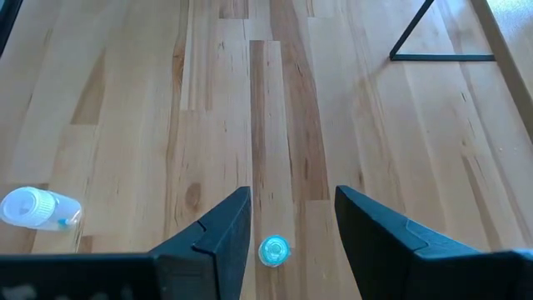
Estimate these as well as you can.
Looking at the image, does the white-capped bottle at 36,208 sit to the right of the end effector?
Nope
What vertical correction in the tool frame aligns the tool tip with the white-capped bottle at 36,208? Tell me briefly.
Around 2.7 inches down, I think.
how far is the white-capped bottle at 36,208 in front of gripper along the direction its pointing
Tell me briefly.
3.9 inches more.
